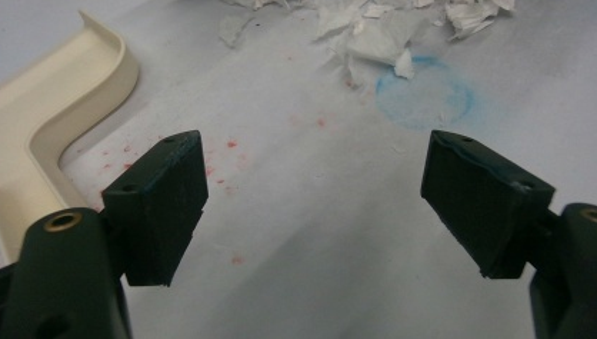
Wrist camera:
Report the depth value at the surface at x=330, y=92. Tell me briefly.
Roughly 163 millimetres.
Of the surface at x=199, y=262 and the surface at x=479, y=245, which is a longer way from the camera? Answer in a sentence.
The surface at x=199, y=262 is farther.
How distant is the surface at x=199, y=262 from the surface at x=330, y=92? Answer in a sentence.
I'd say 104 millimetres.
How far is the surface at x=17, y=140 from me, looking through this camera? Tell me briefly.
Maybe 180 millimetres.
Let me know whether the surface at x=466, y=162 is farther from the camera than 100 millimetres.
nope
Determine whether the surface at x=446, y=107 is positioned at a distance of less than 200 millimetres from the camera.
yep
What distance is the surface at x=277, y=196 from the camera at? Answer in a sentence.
It's 137 millimetres away.
